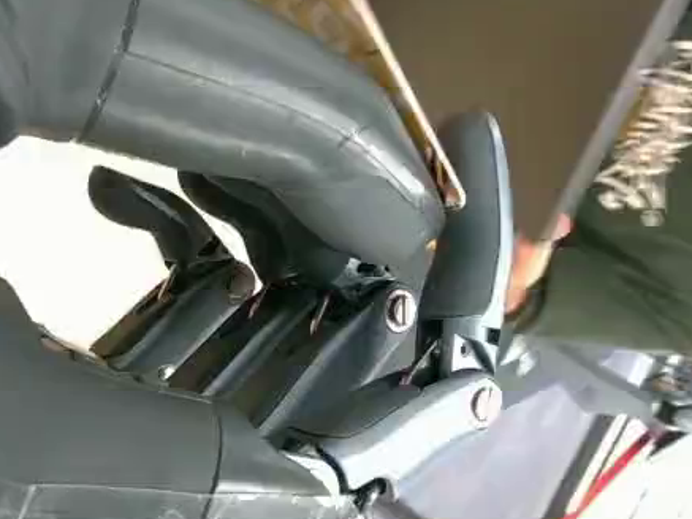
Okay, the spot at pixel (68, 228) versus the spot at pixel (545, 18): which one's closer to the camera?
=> the spot at pixel (545, 18)
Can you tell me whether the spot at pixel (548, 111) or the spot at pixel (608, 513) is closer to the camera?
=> the spot at pixel (548, 111)
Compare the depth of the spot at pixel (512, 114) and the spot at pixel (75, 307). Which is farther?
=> the spot at pixel (75, 307)
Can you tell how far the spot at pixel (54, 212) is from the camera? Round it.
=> 0.40 m
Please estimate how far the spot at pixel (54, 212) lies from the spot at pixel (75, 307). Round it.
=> 0.07 m
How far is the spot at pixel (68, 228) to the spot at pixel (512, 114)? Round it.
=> 0.26 m
